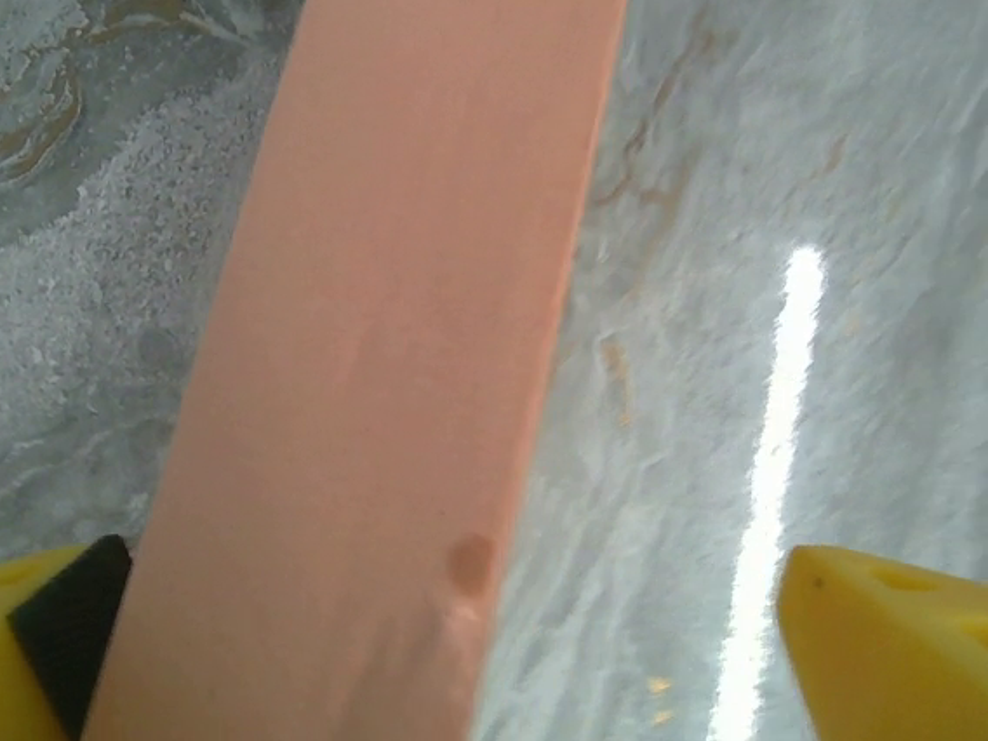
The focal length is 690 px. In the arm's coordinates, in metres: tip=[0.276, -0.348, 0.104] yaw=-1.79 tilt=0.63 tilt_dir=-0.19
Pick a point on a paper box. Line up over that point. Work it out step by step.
Paper box: pixel (399, 347)
Going straight down, the gripper lands at: (449, 584)
Offset right in the image ≈ -0.006 m
Offset up in the image ≈ 0.029 m
Image right, in the arm's axes = (cos(yaw), sin(yaw)) = (cos(-1.79), sin(-1.79)) = (-0.217, -0.976)
Image up, in the arm's axes = (-sin(yaw), cos(yaw)) = (0.976, -0.217)
Move = offset right · image right + offset up · image up = -0.006 · (-0.217, -0.976) + 0.029 · (0.976, -0.217) = (0.030, 0.000) m
Target = tip + move = (0.276, -0.348) + (0.030, 0.000) = (0.306, -0.348) m
Length of the move = √(0.030² + 0.000²) = 0.030 m
Lined up before moving (within 0.02 m)? 0.030 ≥ 0.02, so no
